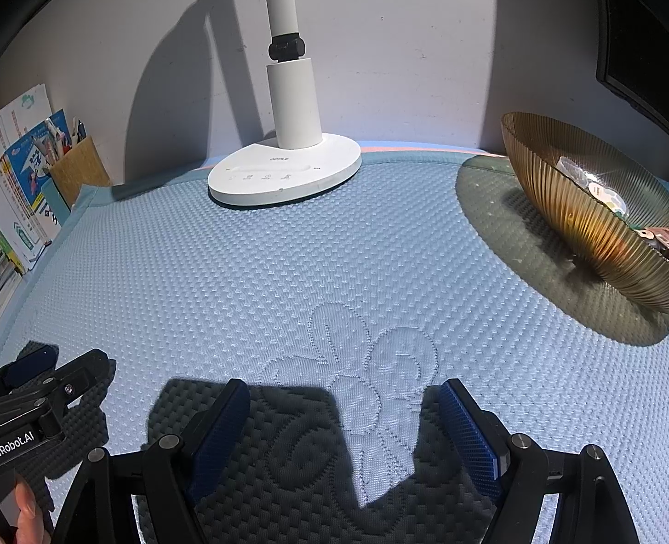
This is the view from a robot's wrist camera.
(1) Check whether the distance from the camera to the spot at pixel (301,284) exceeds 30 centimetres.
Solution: no
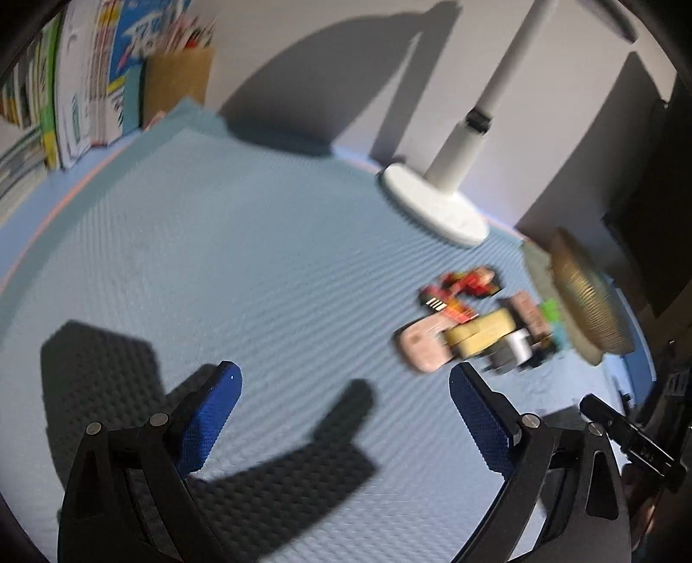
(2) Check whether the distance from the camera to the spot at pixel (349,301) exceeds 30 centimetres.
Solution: no
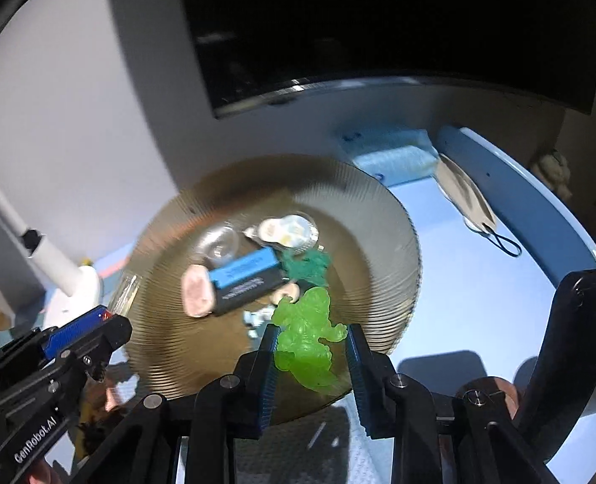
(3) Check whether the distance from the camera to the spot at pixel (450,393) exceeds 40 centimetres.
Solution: no
